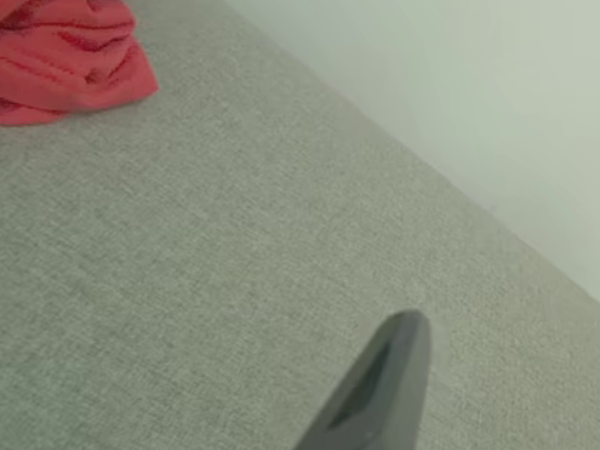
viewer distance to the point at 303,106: 16in
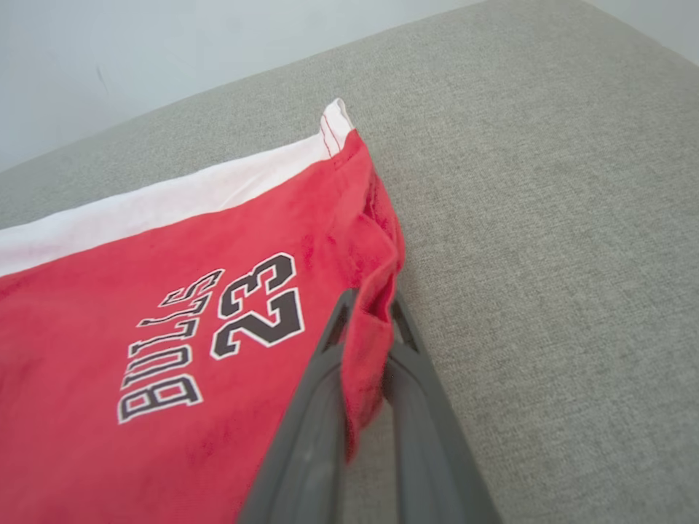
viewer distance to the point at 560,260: 6in
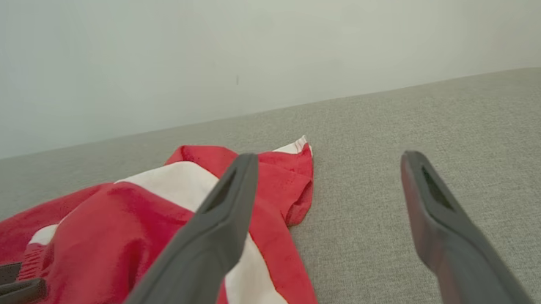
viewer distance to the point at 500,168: 10in
